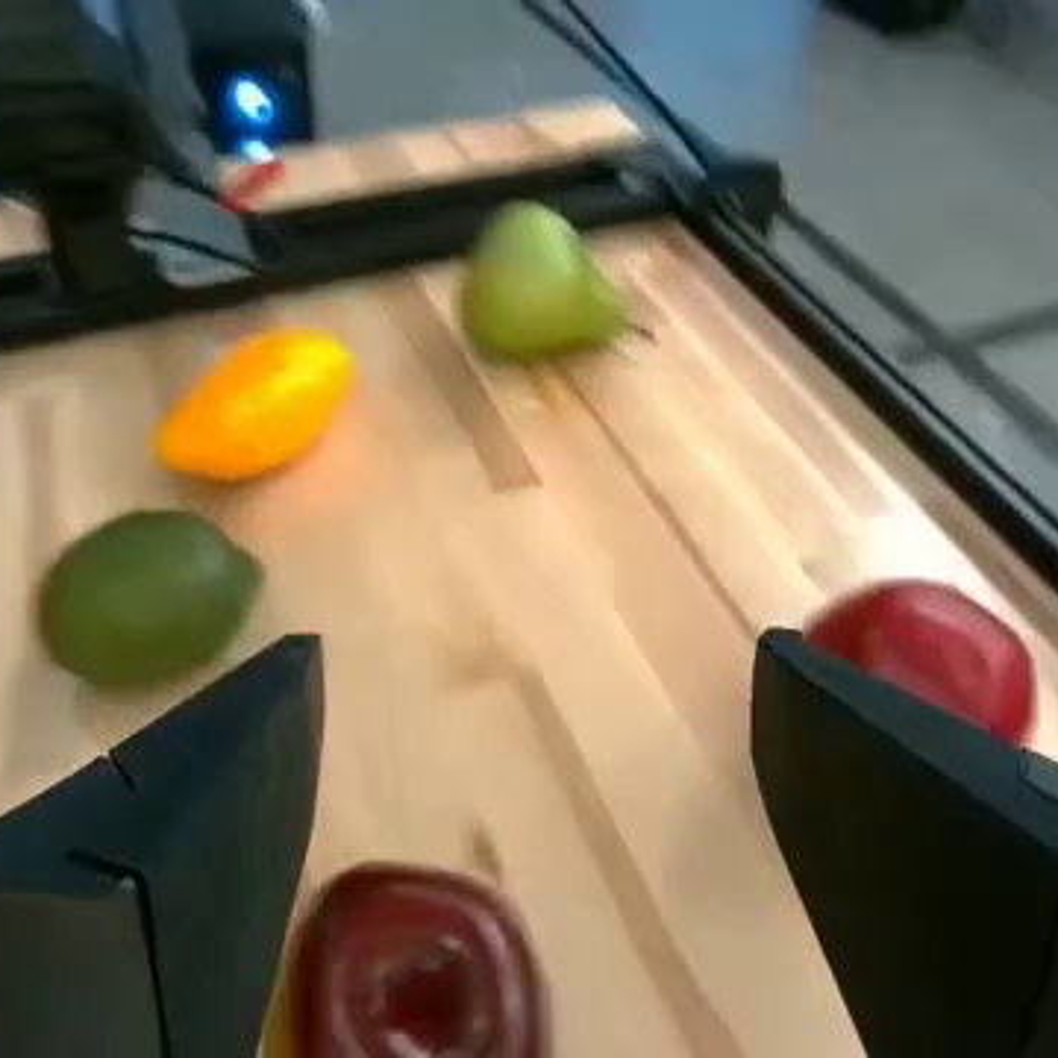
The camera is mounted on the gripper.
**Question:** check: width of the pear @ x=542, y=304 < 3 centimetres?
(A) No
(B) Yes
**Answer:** (A) No

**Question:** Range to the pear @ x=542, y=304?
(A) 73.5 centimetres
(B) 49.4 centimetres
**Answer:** (B) 49.4 centimetres

